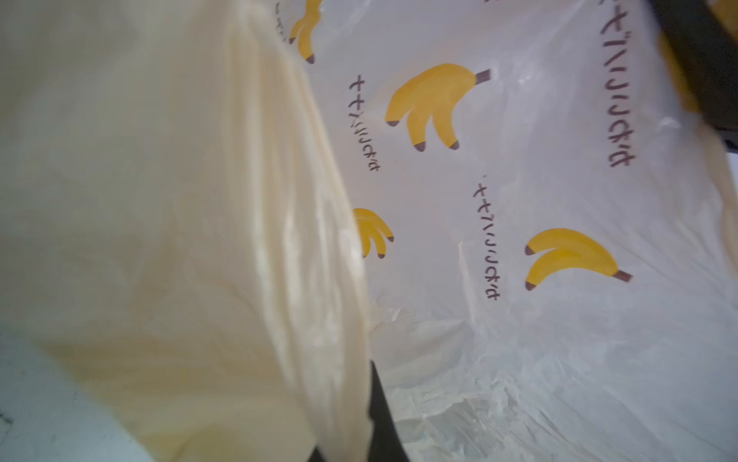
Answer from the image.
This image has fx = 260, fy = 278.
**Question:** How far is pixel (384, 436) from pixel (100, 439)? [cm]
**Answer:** 20.8

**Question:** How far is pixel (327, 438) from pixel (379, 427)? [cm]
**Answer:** 1.3

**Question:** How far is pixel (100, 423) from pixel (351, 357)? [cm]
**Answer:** 16.7

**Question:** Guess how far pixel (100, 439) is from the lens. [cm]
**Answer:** 15.9

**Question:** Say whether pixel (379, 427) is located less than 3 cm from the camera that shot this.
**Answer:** No

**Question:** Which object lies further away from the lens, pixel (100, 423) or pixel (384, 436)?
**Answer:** pixel (100, 423)

